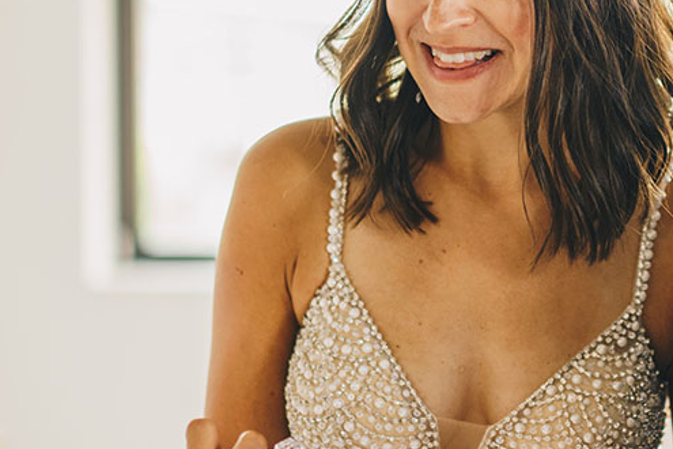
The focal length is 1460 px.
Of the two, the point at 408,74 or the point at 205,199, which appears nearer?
the point at 408,74

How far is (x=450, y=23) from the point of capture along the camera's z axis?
5.36 ft

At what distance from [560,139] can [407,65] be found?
209 millimetres

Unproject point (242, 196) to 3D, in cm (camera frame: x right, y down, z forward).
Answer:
(-12, -4, 192)

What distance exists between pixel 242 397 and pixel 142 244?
2.98 metres

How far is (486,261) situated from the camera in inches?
73.8

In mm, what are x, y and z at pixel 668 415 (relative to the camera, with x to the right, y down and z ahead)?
(458, 264, 2021)

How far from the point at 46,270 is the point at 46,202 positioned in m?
0.21

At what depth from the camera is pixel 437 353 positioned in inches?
73.6

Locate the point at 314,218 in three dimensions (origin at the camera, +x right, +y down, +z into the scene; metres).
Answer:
(-0.03, -0.01, 1.93)

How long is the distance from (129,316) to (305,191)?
2635mm

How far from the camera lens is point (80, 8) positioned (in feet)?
14.5

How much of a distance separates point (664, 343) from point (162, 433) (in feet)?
9.37

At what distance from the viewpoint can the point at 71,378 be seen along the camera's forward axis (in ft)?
14.9

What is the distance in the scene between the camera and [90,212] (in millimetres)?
4520

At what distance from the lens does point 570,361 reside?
1817mm

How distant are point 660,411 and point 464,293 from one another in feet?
0.95

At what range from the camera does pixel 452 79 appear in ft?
5.54

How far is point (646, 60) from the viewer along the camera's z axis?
1.81m

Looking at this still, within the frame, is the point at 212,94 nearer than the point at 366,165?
No

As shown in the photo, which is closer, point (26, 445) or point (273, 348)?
point (273, 348)
